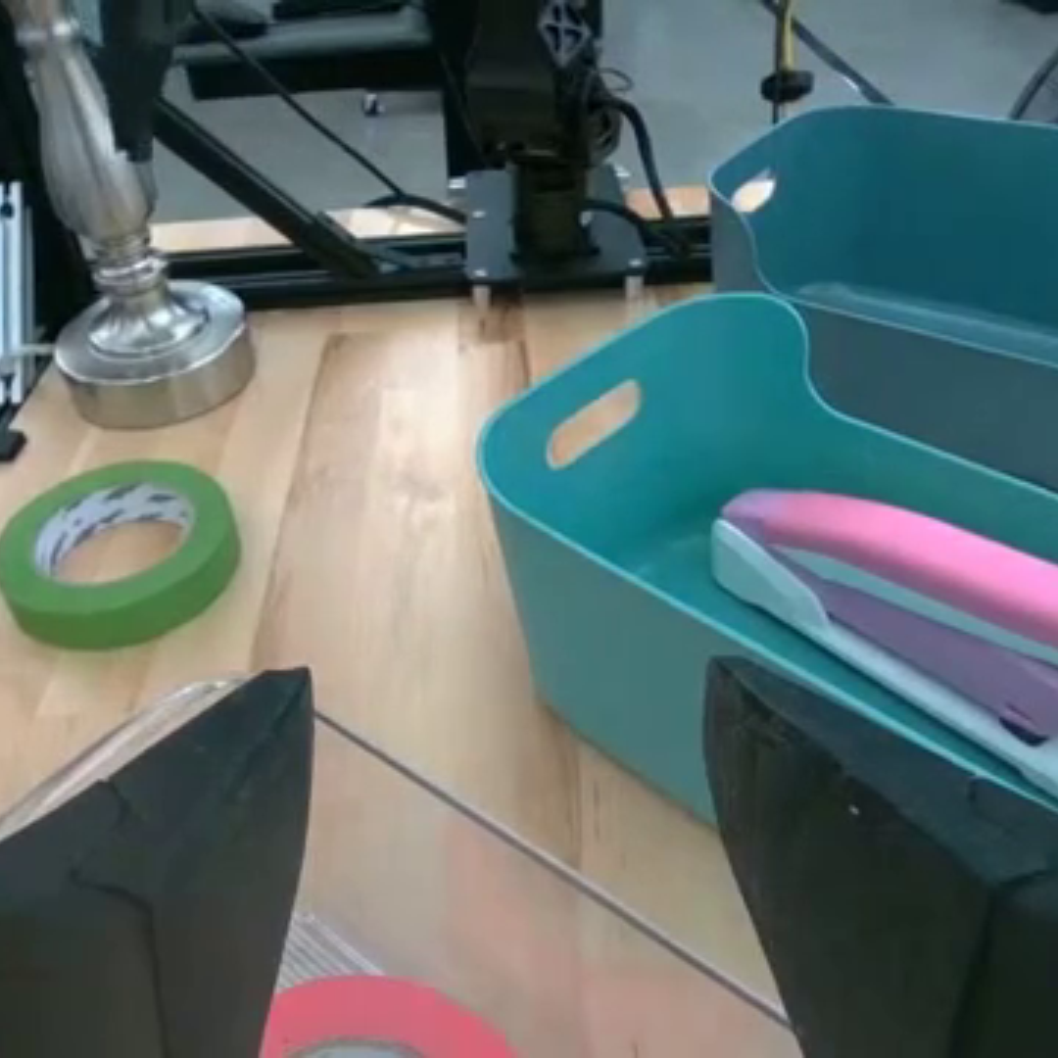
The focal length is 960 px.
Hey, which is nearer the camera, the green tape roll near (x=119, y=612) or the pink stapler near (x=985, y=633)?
I'd say the pink stapler.
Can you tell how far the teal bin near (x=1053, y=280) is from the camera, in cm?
Estimated at 55.6 centimetres.
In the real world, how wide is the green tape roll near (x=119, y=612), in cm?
About 11.3 centimetres across.
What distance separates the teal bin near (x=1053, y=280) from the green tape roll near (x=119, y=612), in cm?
Best guess: 55.7 centimetres.
